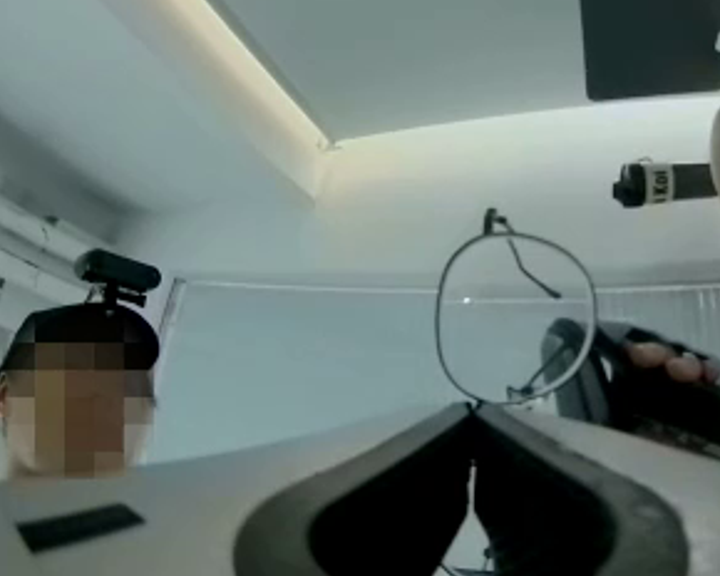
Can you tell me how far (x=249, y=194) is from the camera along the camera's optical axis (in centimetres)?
133.5

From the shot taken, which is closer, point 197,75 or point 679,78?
point 679,78

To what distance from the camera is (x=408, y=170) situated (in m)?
1.02

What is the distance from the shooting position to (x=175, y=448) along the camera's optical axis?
1.39 meters

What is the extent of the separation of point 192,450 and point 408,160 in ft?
4.02

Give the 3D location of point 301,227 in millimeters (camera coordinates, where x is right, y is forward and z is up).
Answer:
(-188, 1212, 188)

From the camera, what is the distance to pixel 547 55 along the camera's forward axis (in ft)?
1.99

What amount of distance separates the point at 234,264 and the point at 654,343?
4.383 feet

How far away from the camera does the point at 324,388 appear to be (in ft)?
3.50

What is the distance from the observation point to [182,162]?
3.975 feet

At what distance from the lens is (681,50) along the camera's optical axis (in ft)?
1.11

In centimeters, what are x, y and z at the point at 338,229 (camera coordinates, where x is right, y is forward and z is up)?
(-6.5, 112.3, 17.0)

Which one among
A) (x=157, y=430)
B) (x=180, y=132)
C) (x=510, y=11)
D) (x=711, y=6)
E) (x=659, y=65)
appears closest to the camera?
(x=711, y=6)

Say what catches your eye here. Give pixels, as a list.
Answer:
- round lens (515, 306)

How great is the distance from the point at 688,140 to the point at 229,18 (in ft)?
3.65

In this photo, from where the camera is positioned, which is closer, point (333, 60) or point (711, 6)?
point (711, 6)

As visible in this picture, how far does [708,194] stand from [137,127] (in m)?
1.50

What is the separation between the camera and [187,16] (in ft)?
2.39
